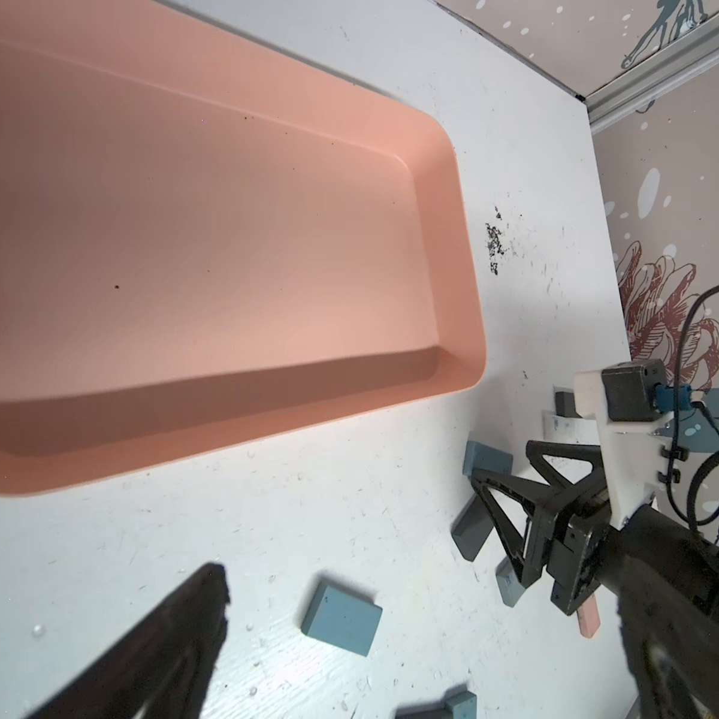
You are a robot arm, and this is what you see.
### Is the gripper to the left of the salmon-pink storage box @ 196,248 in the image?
no

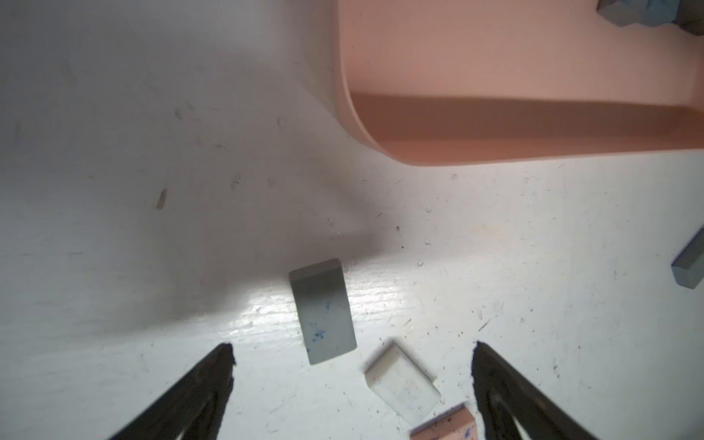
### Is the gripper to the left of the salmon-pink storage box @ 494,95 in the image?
yes

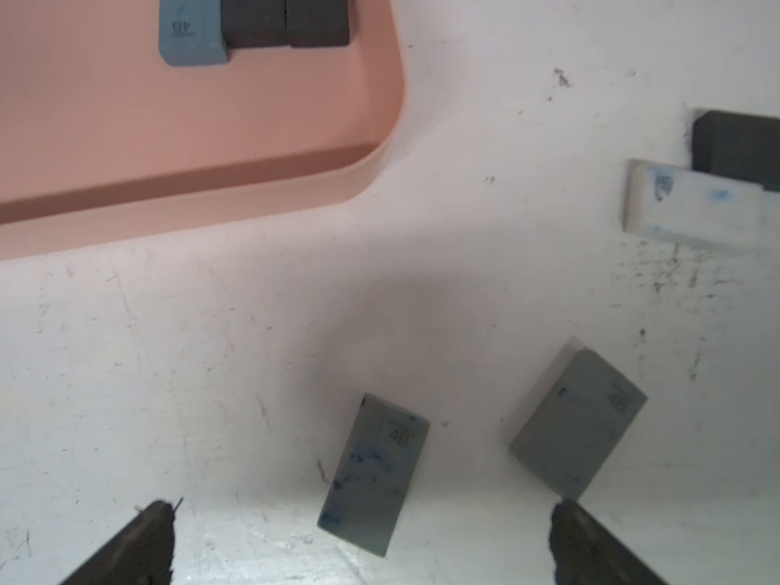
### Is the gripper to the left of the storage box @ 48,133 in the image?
no

